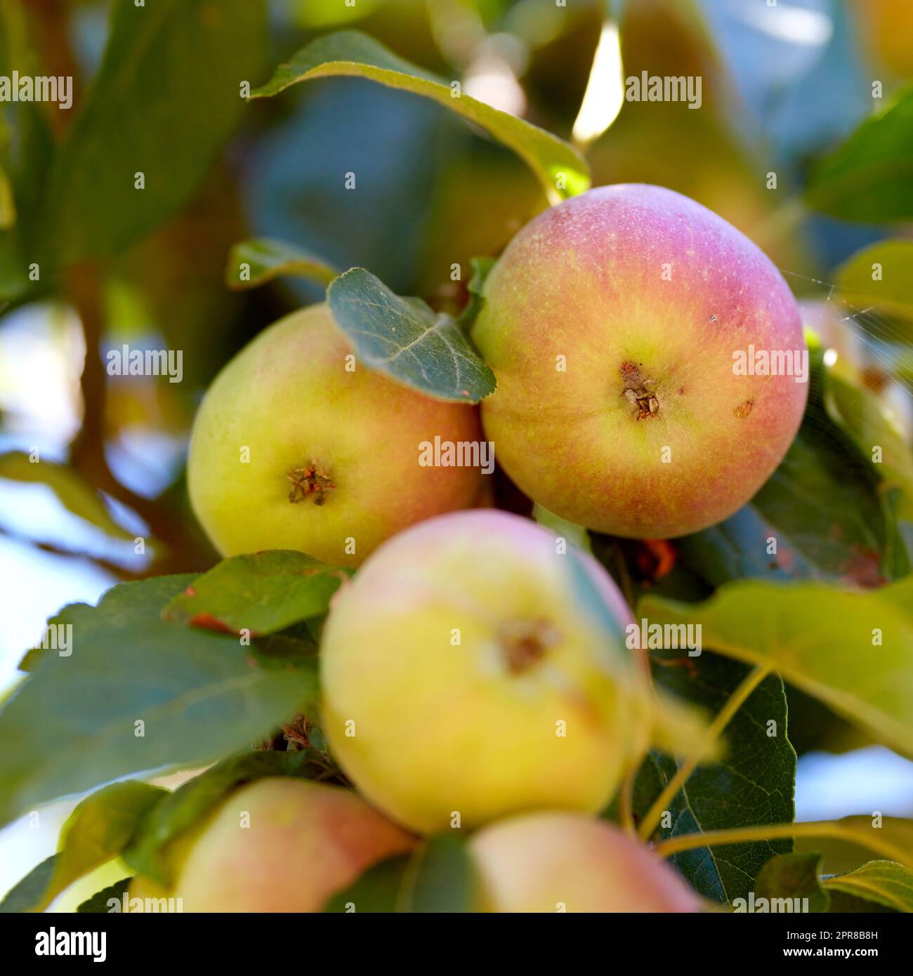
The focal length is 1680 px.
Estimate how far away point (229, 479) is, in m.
0.402
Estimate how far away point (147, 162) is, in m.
0.570
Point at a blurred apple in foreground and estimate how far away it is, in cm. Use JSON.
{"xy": [275, 850], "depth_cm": 31.3}
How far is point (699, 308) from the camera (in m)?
0.375
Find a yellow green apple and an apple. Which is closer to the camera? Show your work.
Yellow green apple: at (482, 673), depth ~ 29.3 cm
Apple: at (640, 362), depth ~ 38.0 cm
Compare the depths: 29.3 < 38.0
Closer to the camera: yellow green apple
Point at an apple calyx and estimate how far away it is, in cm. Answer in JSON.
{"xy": [527, 643], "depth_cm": 29.7}
